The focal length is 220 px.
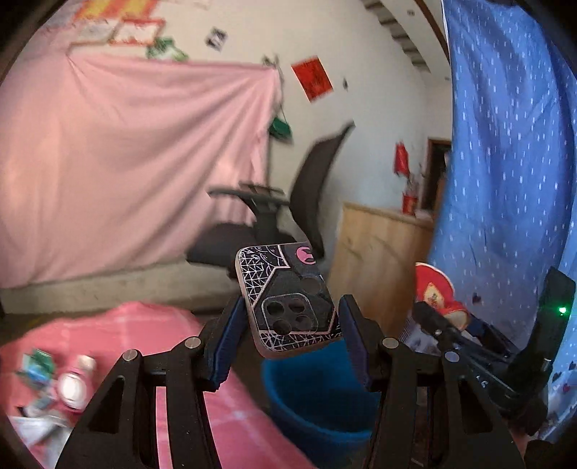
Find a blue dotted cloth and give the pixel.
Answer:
[505,162]

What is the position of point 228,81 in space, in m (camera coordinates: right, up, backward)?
(-0.339, 0.894, -0.944)

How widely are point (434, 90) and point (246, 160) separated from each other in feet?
12.077

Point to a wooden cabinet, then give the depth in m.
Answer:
(375, 253), 0.680 m

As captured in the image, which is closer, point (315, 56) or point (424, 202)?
point (315, 56)

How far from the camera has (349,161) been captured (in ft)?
5.894

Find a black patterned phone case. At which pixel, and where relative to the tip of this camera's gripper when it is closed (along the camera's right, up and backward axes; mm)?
[287, 299], offset (-1, 4, 10)

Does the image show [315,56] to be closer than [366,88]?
Yes

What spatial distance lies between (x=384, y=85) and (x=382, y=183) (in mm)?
1183

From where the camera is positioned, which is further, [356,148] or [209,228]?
[356,148]

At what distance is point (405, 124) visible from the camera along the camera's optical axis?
7.639 feet

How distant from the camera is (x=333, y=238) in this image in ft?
6.234

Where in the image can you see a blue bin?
[317,400]

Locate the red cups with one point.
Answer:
(436,292)

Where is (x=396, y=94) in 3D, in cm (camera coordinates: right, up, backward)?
(133.1, 186.0, -205.4)

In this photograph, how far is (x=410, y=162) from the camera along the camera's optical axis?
2622mm

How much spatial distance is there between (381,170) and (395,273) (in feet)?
6.226

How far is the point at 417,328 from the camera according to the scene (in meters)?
0.363

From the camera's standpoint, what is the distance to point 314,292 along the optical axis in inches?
4.96

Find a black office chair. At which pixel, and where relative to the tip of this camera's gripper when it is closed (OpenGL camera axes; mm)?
[274, 213], offset (-40, 116, -461)

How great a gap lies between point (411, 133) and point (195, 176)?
291.2 cm

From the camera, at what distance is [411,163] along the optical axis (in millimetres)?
2659

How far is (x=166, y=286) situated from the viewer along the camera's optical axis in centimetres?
111.7
